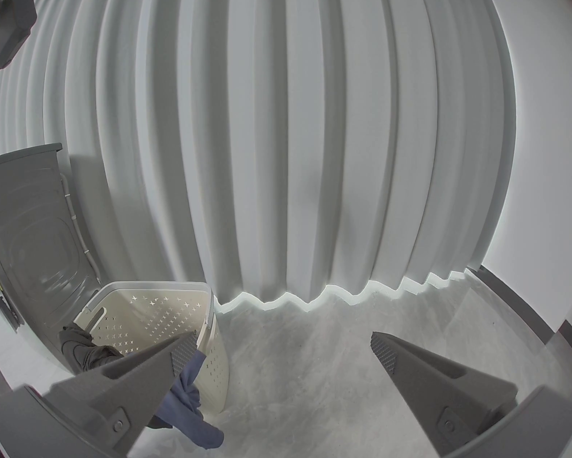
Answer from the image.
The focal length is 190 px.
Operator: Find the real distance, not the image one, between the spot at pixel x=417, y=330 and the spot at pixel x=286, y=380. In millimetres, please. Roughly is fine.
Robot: 602
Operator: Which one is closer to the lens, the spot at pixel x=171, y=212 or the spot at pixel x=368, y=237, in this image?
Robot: spot at pixel x=171, y=212
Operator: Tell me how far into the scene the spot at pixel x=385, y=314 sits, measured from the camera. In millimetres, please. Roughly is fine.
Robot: 769
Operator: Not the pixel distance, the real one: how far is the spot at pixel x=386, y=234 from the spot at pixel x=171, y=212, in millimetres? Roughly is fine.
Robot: 929
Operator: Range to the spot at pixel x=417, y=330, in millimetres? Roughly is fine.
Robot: 665
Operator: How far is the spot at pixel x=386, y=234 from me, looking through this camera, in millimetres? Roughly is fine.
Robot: 827
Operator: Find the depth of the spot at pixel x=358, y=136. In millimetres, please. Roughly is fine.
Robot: 655
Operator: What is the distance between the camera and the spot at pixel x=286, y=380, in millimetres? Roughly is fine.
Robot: 516
